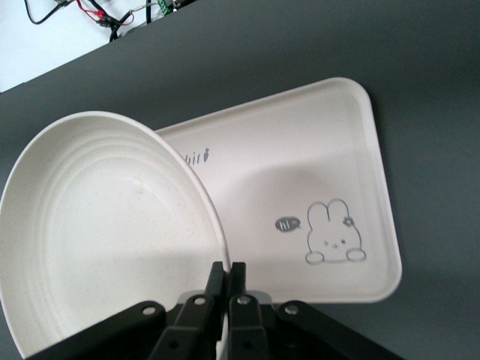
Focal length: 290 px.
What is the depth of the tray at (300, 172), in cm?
31.1
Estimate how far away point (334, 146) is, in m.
0.294
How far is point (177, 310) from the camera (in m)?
0.124
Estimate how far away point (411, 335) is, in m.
0.262
